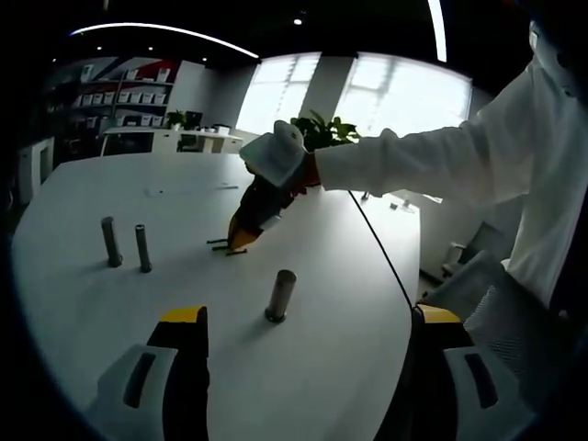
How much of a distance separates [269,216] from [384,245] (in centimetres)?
37.9

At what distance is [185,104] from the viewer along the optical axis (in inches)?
138.77

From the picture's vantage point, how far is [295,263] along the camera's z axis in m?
0.32

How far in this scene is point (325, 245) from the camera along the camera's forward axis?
1.357ft

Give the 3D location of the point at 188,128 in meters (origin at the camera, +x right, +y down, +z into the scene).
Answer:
(-2.095, -1.705, 2.682)

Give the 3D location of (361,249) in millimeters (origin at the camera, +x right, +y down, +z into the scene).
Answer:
(132, 61, 452)

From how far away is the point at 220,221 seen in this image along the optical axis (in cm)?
36.2

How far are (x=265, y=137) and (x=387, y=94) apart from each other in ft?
8.82

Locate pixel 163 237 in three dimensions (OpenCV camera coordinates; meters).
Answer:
(-0.233, 0.022, 0.255)

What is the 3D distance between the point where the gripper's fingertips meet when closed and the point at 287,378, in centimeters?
9.4

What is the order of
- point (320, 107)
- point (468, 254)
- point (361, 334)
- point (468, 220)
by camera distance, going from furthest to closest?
point (320, 107)
point (468, 220)
point (468, 254)
point (361, 334)

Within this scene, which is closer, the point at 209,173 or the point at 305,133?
the point at 209,173

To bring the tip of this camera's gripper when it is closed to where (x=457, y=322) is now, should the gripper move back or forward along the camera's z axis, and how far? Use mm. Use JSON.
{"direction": "back", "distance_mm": 49}

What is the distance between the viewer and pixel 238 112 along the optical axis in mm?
3597

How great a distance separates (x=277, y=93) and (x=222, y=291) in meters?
3.79

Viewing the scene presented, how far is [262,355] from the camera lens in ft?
0.52

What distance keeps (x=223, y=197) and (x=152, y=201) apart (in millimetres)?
190

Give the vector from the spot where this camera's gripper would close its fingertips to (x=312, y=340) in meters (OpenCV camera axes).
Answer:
(0.003, 0.074, 0.077)

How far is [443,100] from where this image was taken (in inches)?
63.93

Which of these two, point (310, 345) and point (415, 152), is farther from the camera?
point (415, 152)

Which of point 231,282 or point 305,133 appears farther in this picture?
point 305,133

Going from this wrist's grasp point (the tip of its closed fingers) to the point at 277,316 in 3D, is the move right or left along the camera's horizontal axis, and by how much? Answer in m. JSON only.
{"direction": "left", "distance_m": 0.037}

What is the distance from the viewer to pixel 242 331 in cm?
17.6

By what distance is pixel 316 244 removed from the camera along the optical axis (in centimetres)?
40.3

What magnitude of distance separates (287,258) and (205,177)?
453 millimetres

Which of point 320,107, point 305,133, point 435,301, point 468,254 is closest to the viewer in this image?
point 435,301

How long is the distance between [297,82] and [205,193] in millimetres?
3327
